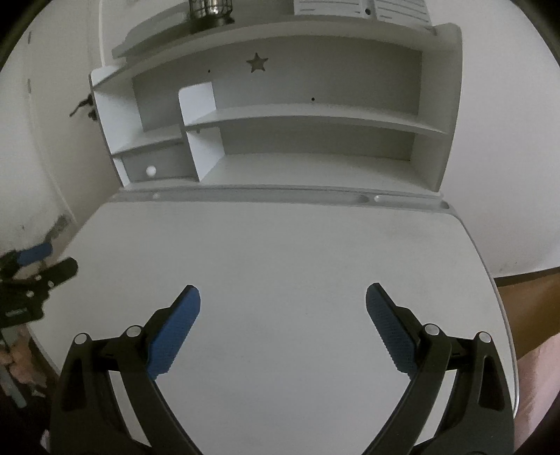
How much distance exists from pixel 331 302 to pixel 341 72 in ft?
1.404

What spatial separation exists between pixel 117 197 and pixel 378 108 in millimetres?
644

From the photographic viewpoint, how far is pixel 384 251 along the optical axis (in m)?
0.252

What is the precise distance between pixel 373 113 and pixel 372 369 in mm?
394

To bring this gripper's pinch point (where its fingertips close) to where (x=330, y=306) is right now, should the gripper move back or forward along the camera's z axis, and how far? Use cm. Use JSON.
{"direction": "forward", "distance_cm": 7.6}

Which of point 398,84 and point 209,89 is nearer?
point 398,84

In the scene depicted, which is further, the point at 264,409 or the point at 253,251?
the point at 253,251

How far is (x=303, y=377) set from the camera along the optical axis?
15.3 centimetres

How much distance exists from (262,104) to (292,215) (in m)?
0.277

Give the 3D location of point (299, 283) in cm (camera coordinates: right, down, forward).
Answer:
(2.1, 6.2, 23.0)

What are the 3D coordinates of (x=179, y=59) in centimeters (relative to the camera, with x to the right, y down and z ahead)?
(-24.1, -40.1, 35.5)

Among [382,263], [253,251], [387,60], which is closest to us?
[382,263]

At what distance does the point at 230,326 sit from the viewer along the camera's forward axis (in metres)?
0.195

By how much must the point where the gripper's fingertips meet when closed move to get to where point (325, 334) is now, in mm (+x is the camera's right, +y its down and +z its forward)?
(42, 65, 54)

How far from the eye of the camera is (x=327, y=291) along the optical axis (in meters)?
0.219

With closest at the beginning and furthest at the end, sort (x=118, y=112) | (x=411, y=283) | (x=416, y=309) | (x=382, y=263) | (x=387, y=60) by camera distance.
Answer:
(x=416, y=309), (x=411, y=283), (x=382, y=263), (x=387, y=60), (x=118, y=112)

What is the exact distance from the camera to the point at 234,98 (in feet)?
1.380

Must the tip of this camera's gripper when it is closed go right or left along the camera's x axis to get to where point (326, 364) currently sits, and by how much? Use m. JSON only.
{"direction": "right", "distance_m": 0.040}

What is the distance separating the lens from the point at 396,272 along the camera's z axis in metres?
0.226

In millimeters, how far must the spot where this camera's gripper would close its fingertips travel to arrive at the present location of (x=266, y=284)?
107

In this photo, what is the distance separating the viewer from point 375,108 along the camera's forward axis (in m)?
0.374

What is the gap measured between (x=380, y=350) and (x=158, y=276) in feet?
0.892

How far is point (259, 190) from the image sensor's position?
14.83 inches

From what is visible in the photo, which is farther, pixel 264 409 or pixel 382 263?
pixel 382 263

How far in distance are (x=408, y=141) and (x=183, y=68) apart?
1.855ft

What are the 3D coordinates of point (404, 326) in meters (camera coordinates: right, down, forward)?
(0.049, 0.039, 0.067)

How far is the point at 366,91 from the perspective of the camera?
1.201ft
